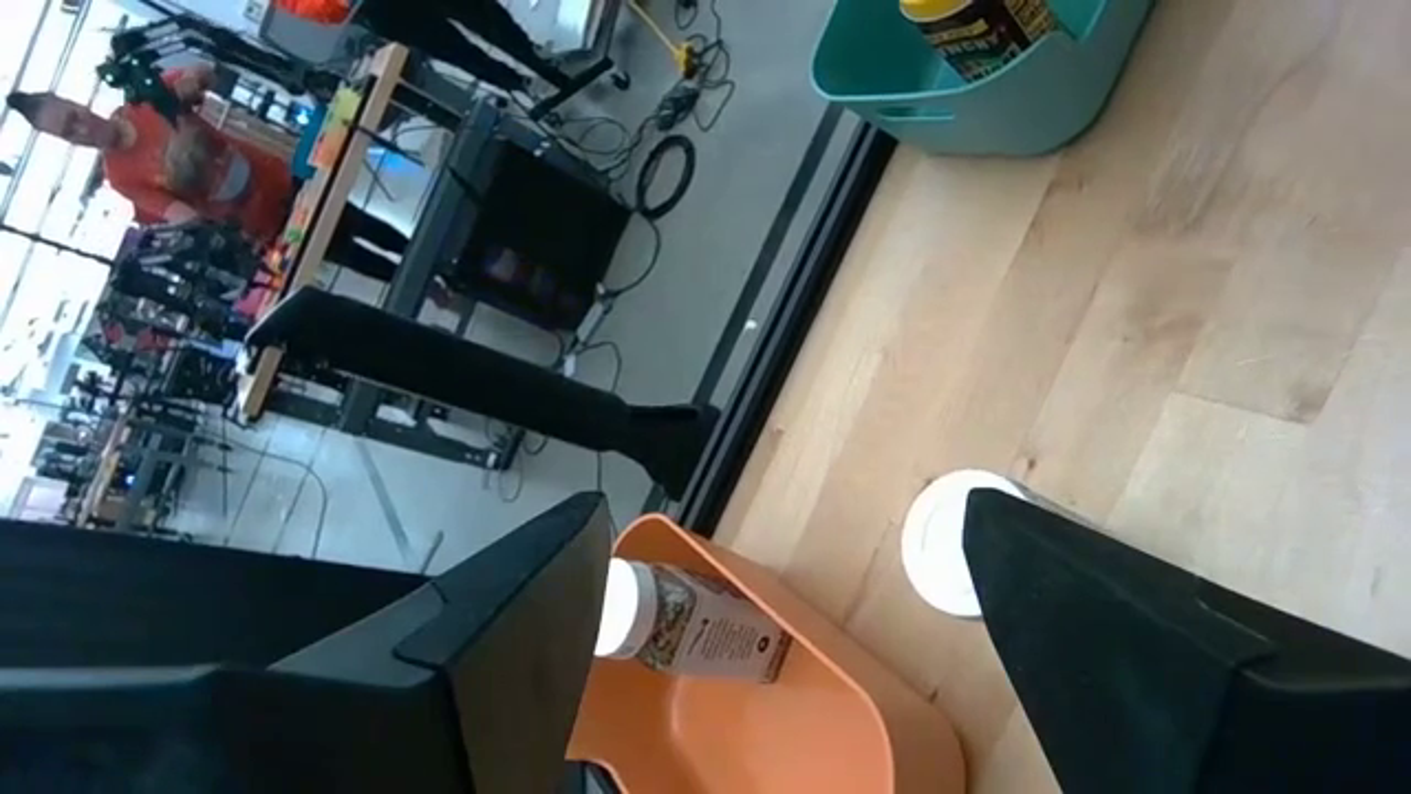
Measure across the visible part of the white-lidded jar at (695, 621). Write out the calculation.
True span ≈ 4.6 cm
Edge pixels: (685, 673), (704, 576)
Span in the image = √((704 - 685)² + (673 - 576)²) = 99 px
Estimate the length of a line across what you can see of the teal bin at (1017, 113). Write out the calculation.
True span ≈ 14.9 cm
Edge pixels: (814, 78), (1116, 78)
Span in the image = 1116 - 814 = 302 px
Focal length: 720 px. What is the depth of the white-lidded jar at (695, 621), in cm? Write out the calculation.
Distance from the camera = focal length × true span / span in the image = 720 × 4.6 / 99 = 33.5 cm
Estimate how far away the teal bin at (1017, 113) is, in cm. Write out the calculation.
Distance from the camera = focal length × true span / span in the image = 720 × 14.9 / 302 = 35.5 cm
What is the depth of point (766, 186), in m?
1.955
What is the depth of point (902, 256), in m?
0.410
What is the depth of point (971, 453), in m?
0.340
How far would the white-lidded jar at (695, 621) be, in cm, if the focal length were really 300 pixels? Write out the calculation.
Distance from the camera = focal length × true span / span in the image = 300 × 4.6 / 99 = 13.9 cm
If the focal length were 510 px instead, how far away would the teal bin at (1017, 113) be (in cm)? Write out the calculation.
Distance from the camera = focal length × true span / span in the image = 510 × 14.9 / 302 = 25.2 cm
